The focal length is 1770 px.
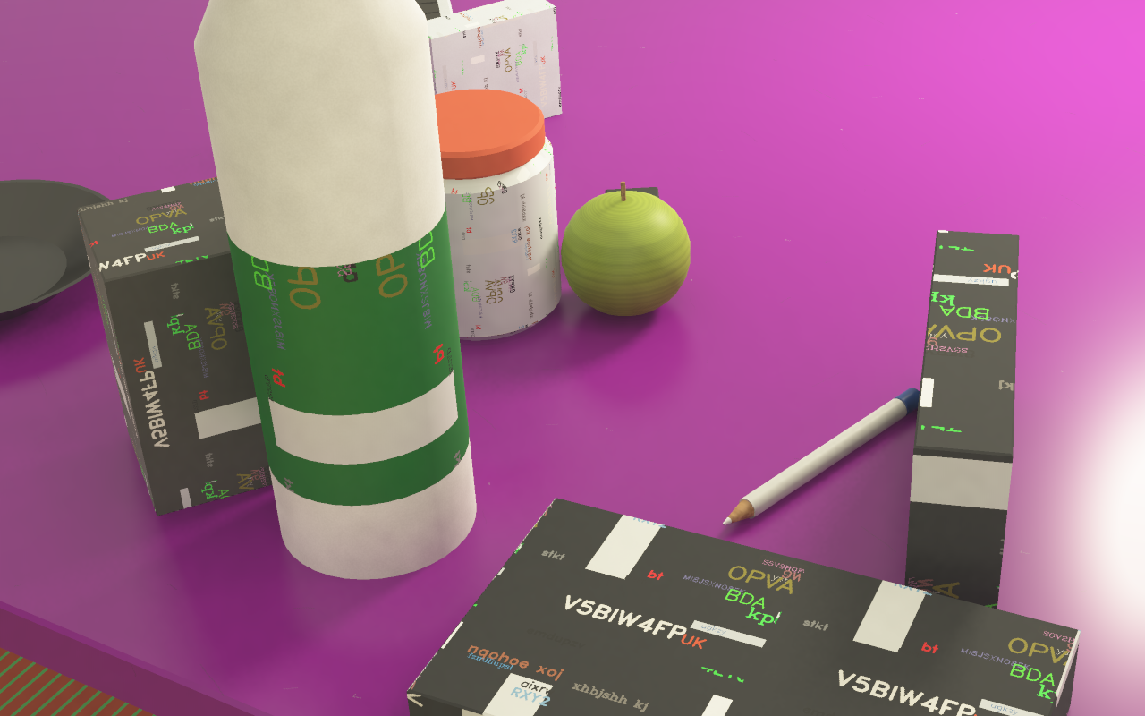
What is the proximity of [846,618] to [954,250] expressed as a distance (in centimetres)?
20.8

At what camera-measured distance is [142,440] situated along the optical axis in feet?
2.570

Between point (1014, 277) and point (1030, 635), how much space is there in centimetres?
18.4

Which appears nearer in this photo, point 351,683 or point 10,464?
point 351,683

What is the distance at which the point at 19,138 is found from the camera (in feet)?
3.783

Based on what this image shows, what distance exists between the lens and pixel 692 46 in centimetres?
122.1

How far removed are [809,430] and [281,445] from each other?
0.830ft

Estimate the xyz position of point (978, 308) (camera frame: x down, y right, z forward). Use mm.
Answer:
(-21, 173, 756)

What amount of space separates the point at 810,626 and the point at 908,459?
6.76 inches

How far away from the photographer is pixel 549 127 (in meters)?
1.126

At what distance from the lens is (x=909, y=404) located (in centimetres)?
83.7

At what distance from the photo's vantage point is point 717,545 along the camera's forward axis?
0.707 metres

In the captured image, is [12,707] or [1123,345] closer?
[1123,345]

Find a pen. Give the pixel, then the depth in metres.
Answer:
[825,456], 0.804 metres

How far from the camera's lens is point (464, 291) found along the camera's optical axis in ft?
2.937

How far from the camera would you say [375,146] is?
0.658 meters

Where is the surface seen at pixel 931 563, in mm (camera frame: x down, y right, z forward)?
(81, 142, 704)

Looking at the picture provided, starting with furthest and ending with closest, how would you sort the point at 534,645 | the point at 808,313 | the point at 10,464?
the point at 808,313 > the point at 10,464 > the point at 534,645
